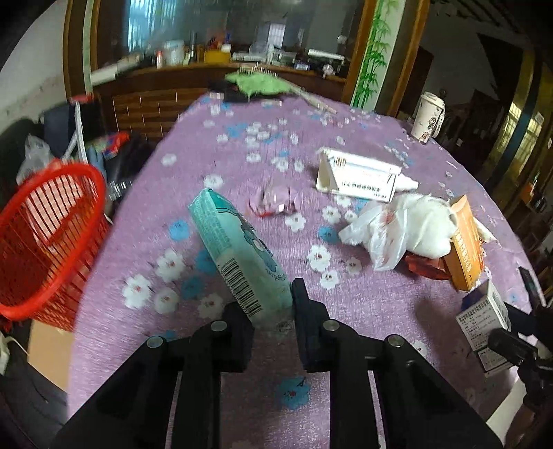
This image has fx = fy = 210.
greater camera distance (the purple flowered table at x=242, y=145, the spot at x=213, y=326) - The purple flowered table at x=242, y=145
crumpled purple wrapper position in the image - x=277, y=201
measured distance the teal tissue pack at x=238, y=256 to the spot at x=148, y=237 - 12.5cm
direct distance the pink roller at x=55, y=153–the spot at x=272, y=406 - Not in this picture
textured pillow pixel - No textured pillow visible
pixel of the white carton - x=360, y=176
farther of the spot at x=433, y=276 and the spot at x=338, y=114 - The spot at x=338, y=114
